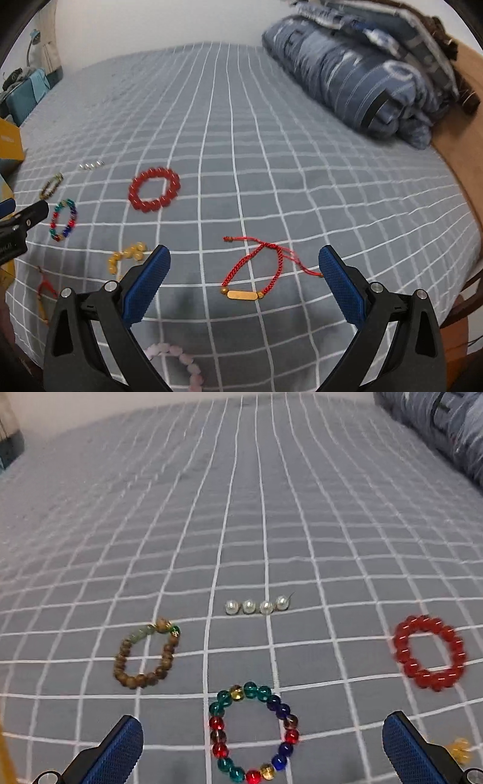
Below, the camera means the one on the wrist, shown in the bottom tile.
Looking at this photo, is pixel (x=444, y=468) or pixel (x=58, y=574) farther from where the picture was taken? pixel (x=444, y=468)
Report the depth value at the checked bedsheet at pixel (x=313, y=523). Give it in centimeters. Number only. 36.7
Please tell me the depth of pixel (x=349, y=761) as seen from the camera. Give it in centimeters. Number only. 15.4
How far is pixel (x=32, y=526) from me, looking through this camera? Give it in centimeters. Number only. 47.7
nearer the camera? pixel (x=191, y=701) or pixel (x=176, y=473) pixel (x=191, y=701)
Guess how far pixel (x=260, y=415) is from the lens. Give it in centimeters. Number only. 79.0
